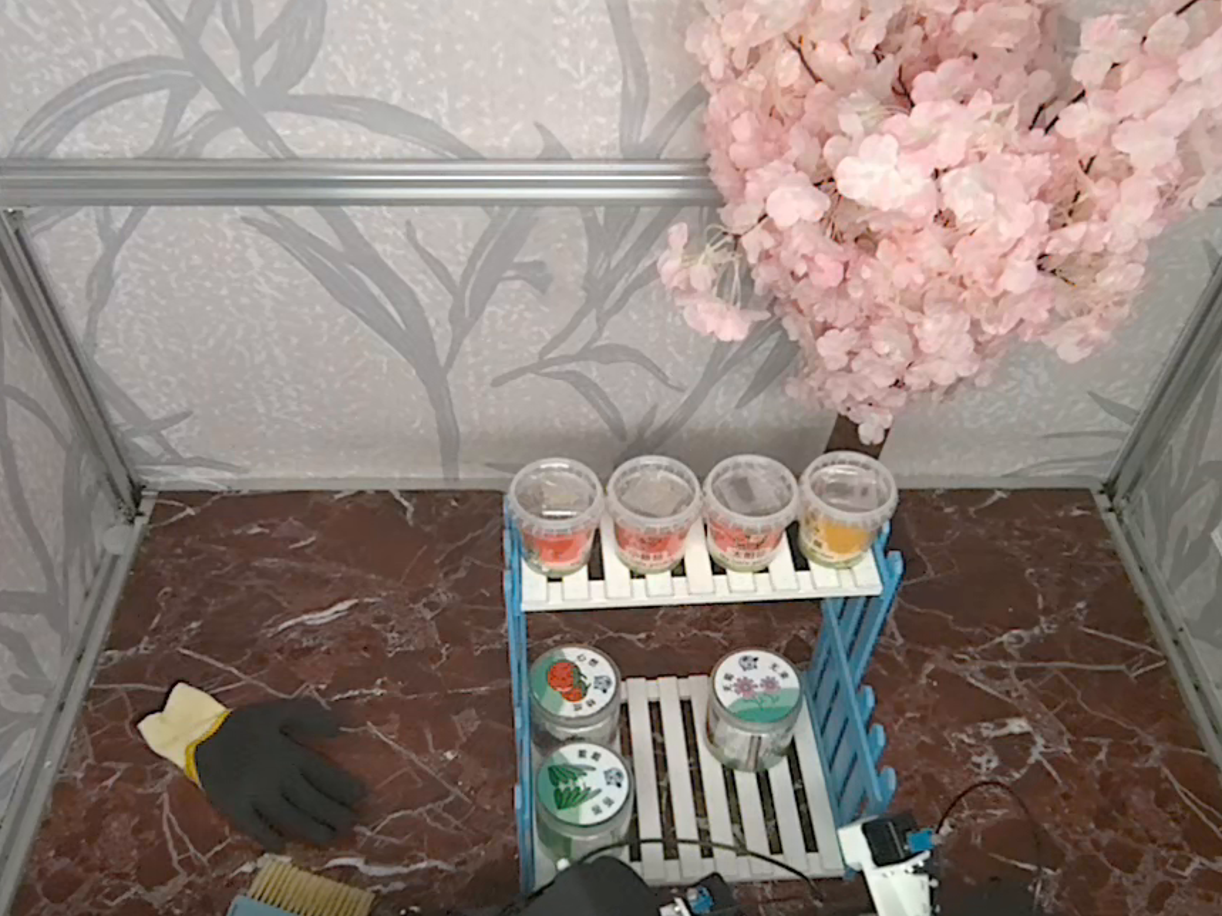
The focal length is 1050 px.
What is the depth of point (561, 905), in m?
0.613
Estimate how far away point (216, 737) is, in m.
1.008
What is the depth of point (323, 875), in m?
0.926
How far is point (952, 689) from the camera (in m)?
1.053
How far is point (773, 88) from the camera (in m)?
0.765
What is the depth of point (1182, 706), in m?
1.047
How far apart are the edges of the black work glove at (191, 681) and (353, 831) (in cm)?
23.8
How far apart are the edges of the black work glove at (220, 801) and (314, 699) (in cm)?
13.2
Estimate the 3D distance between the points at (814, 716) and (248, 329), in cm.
70.9
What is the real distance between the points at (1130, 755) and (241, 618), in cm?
90.7
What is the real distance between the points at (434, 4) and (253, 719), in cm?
66.2
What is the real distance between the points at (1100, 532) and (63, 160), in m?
1.144
